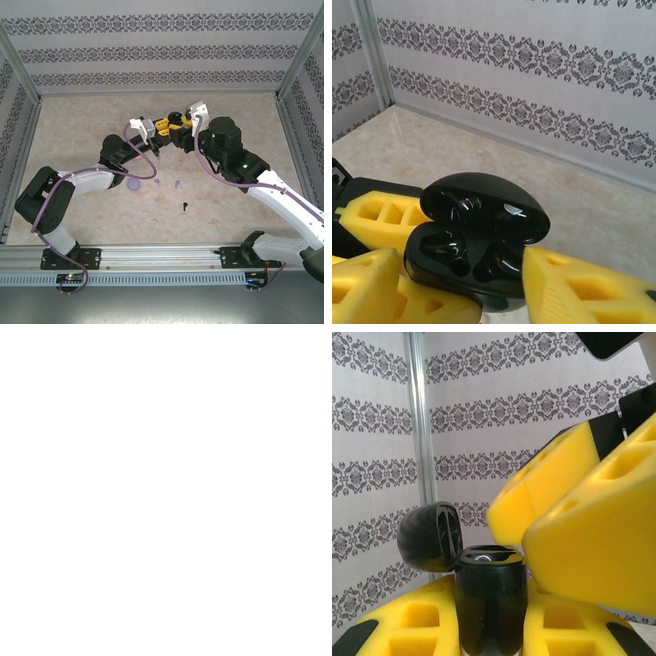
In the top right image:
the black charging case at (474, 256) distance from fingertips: 6 mm.
